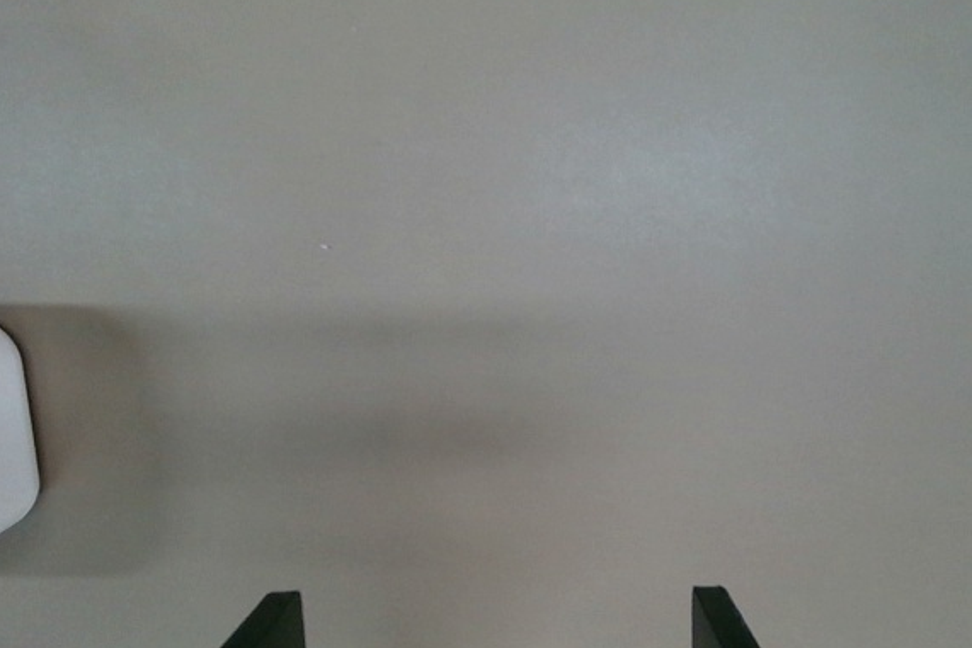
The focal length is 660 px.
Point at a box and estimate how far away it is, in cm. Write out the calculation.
Position in the image: (11, 436)
Edges: (17, 344), (17, 524)
Apparent size = 524 - 344 = 180 px
Physical size ~ 15.7 cm
Distance from the camera = focal length * physical size / apparent size = 660 * 15.7 / 180 = 57.6 cm
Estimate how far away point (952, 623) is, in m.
0.605
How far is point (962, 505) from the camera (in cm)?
58.3
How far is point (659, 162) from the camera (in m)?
0.537
